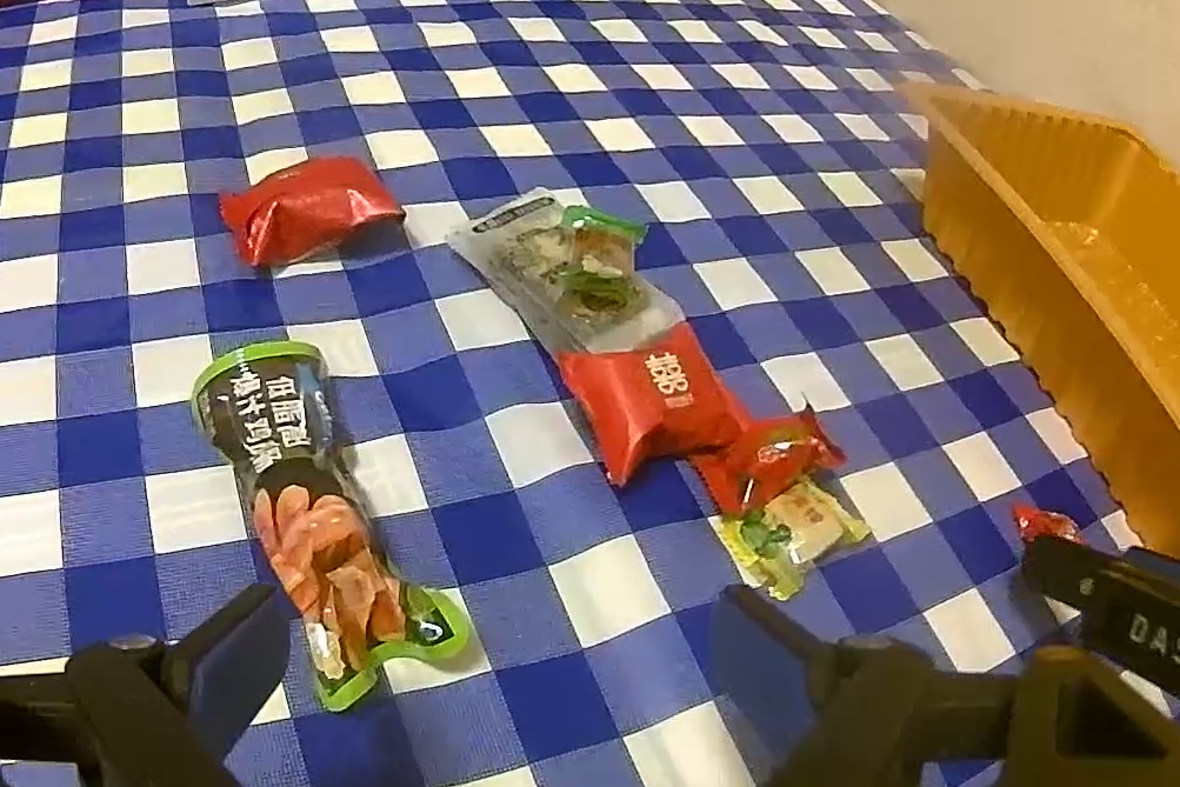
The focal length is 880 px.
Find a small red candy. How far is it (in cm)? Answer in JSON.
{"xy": [777, 451], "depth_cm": 26.2}
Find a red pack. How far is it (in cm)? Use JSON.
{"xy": [306, 206], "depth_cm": 31.6}
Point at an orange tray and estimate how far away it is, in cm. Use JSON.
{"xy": [1150, 324], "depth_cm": 38.8}
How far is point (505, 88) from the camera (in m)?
0.43
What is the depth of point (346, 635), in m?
0.22
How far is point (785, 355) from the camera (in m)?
0.32
